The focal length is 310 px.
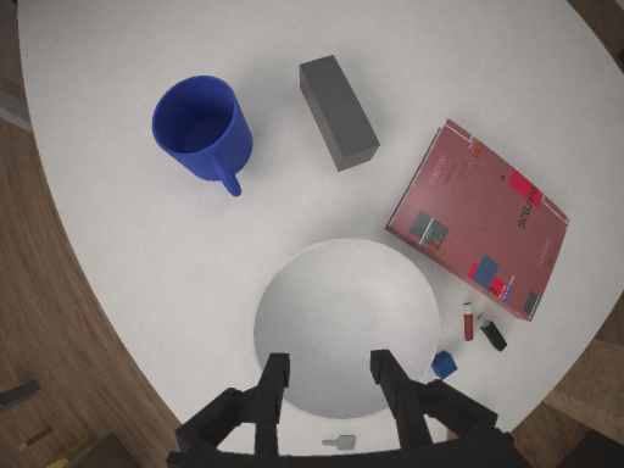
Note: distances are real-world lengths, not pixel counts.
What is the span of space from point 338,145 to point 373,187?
72 mm

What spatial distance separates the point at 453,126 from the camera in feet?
1.030

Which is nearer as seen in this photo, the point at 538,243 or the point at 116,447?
the point at 538,243

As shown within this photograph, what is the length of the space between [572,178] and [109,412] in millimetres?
1881

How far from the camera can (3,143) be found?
123.9 centimetres

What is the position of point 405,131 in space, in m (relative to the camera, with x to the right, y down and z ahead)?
(0.110, -0.122, 0.340)

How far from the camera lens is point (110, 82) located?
1.120 feet

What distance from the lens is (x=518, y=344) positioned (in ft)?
1.050

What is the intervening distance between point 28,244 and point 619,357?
297.0cm

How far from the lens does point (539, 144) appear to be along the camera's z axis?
0.344 metres

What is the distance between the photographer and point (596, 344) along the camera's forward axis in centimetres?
97.5

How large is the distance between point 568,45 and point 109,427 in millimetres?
2174

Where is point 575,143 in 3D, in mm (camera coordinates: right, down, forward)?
(416, -143, 347)

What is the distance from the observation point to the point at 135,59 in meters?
0.345

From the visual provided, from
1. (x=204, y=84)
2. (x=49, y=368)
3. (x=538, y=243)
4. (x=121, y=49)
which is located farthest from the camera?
(x=49, y=368)

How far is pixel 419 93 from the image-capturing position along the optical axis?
345 mm

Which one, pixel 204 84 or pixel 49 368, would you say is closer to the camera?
pixel 204 84
